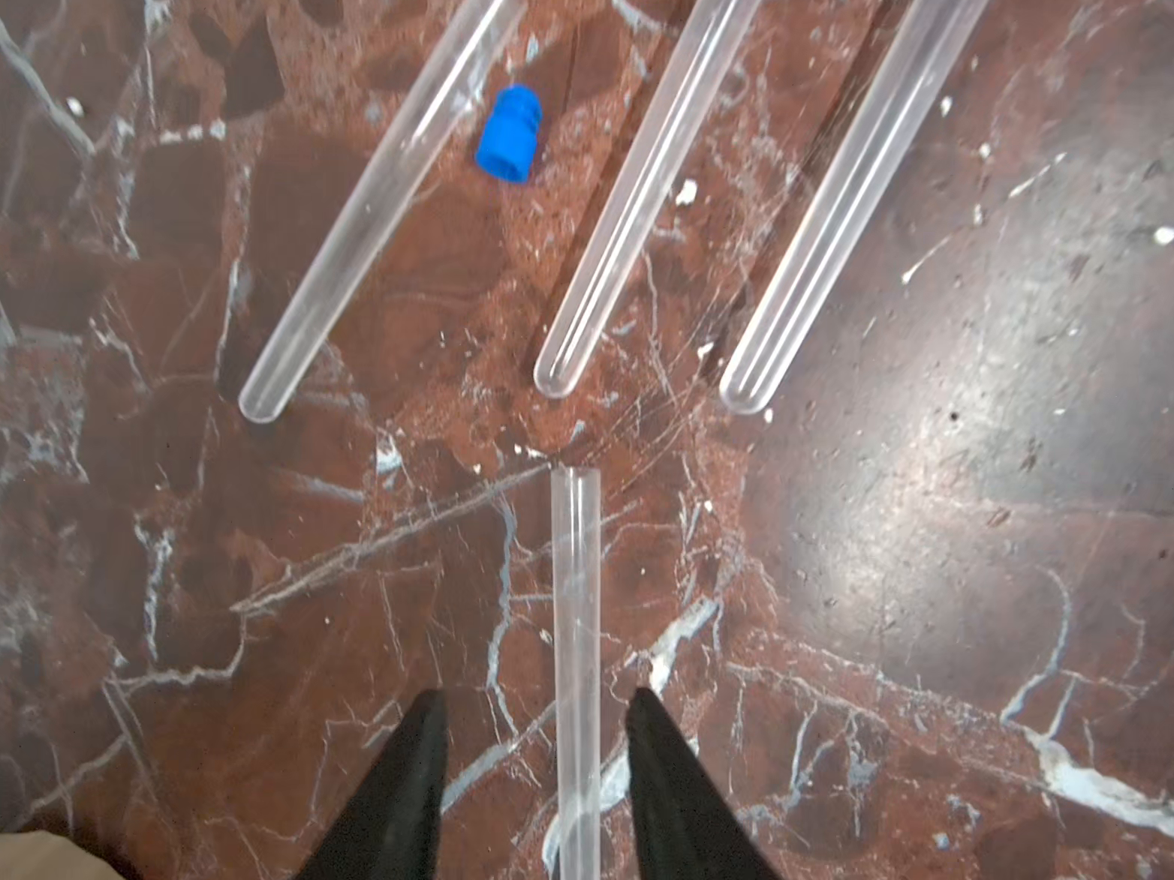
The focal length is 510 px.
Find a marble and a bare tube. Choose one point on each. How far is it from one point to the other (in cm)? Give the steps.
Marble: at (931, 575), depth ≈ 14.4 cm
Bare tube: at (946, 9), depth ≈ 12.6 cm
Gap across the image ≈ 13.8 cm
Depth gap = 14.4 - 12.6 = 1.8 cm
Distance = √(gap across the image² + depth gap²) = √(13.8² + 1.8²) = 13.9 cm
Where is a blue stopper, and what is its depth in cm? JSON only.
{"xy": [511, 131], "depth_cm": 14.0}
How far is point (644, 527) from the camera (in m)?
0.160
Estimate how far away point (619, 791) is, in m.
0.173
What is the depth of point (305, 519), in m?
0.186
